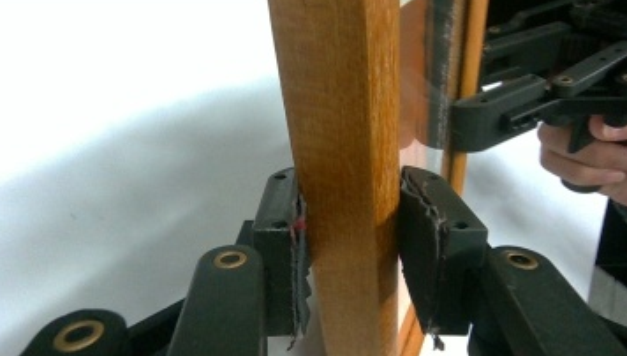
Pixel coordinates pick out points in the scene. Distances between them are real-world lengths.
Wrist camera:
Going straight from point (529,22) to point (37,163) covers 25.0 centimeters.
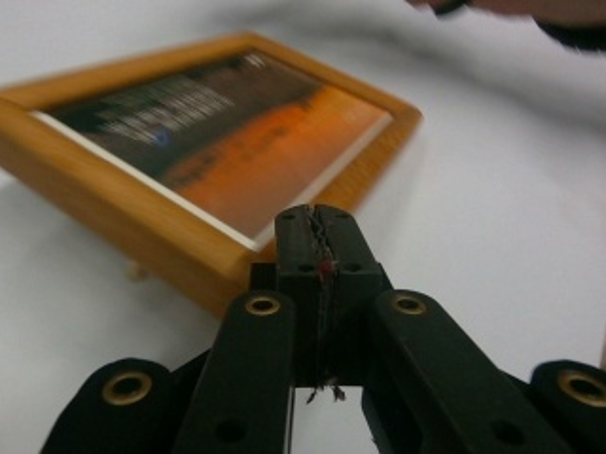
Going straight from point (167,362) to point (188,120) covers 9.6 centimeters.
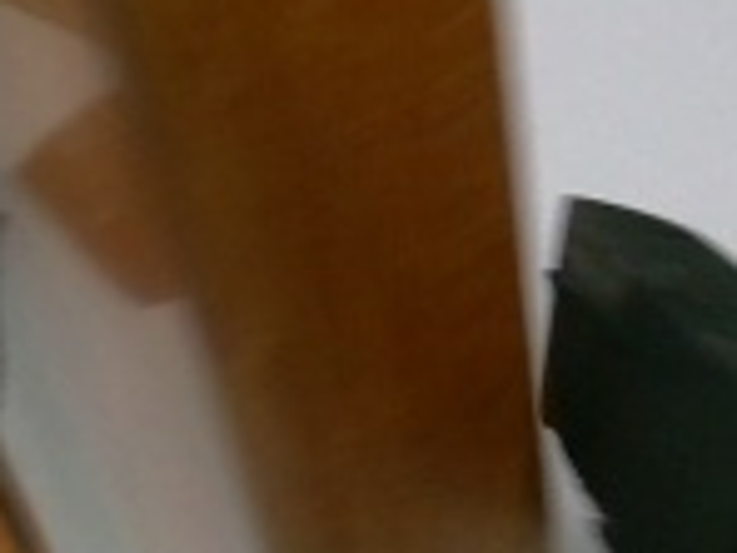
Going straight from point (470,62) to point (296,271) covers 1.7 centimeters.
